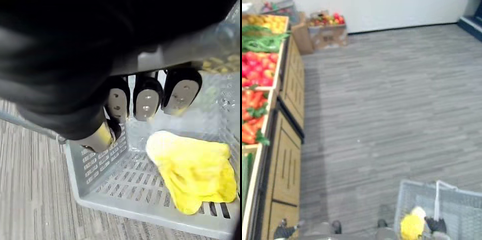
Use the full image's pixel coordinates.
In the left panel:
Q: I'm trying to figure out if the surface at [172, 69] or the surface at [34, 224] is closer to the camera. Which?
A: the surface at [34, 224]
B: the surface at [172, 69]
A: B
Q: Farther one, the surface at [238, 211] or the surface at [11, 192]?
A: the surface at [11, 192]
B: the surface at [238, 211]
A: A
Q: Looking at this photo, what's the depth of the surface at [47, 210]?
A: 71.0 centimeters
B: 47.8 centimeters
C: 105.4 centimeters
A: A
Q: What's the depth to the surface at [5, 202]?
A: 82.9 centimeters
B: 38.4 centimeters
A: A
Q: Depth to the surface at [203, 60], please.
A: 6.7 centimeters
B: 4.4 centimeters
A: A
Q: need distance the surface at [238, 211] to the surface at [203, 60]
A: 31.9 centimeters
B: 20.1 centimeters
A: B
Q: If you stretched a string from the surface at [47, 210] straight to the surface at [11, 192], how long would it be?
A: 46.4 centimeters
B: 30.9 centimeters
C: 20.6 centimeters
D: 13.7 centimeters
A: B
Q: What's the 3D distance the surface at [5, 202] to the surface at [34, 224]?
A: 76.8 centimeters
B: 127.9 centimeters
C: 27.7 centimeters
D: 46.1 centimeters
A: C
